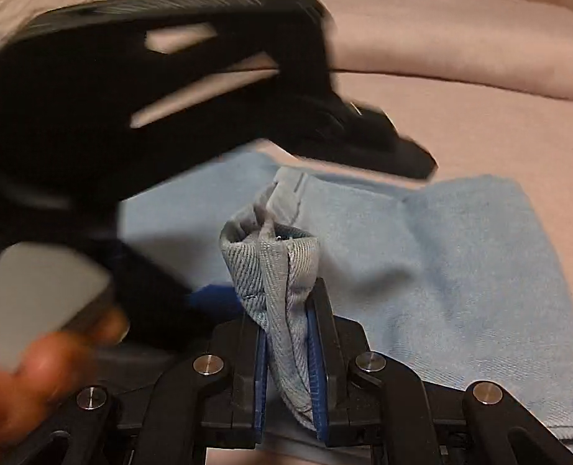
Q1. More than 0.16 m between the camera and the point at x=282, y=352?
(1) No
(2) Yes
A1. 1

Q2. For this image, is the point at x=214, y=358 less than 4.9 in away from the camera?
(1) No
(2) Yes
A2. 2

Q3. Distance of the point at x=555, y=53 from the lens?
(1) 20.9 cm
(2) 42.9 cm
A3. 2

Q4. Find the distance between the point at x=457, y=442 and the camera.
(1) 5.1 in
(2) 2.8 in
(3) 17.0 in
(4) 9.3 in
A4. 2

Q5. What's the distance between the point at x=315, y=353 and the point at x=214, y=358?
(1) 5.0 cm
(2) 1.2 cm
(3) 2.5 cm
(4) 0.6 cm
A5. 3

